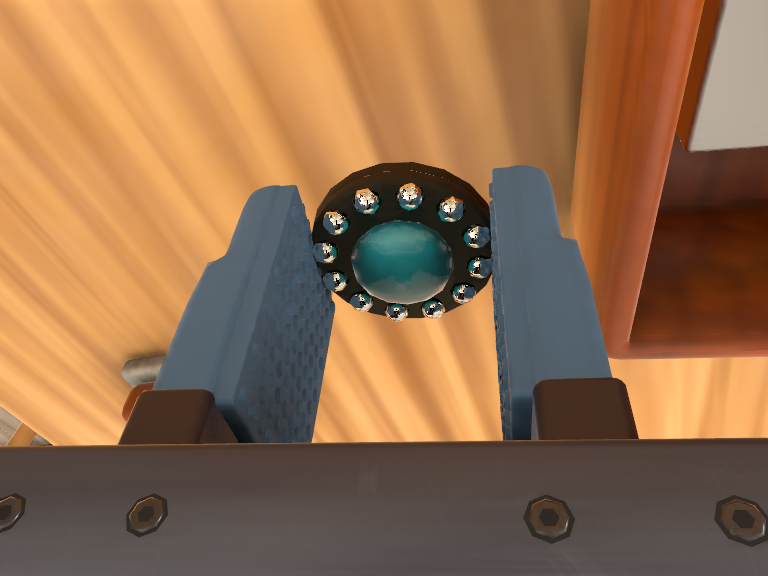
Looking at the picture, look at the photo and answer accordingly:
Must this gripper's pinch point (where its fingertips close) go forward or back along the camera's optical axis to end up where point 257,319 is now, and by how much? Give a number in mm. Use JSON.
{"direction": "back", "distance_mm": 35}

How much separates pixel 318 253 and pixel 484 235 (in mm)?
35

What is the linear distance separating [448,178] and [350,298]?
0.123 feet

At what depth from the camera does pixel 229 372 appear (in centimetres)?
8.9

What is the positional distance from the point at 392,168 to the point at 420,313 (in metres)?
0.038

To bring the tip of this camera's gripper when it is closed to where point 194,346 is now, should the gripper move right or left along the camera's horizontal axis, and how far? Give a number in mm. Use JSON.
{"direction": "left", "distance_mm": 33}

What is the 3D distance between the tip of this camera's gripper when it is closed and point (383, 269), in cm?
1.2

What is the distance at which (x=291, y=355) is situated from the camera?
0.359 feet

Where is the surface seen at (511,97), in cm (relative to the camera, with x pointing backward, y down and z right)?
(-20.9, -6.6, 4.4)

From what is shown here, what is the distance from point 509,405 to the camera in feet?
0.273

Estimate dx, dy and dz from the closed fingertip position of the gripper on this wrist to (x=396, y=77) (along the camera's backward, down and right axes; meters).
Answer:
(-0.076, -0.063, 0.000)

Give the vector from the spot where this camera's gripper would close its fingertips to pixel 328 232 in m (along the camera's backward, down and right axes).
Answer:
(0.009, -0.002, -0.016)

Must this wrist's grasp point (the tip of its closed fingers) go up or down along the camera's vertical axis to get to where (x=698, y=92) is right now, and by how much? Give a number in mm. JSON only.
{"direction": "up", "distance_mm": 45}

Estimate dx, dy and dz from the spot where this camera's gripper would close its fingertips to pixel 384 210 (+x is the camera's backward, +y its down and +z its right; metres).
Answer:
(0.011, -0.006, -0.004)

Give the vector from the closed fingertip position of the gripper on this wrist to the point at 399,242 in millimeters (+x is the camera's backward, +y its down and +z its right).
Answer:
(12, 0, -1)

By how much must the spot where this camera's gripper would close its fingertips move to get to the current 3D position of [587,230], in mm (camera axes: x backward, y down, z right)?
(-72, -10, 64)

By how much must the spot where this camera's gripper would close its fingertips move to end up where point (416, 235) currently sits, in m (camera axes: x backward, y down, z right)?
(0.012, -0.001, 0.002)

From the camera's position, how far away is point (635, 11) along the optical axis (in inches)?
5.22

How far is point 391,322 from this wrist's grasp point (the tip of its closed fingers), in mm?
170

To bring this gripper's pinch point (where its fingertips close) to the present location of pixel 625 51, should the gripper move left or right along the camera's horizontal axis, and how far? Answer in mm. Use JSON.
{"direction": "right", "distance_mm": 53}
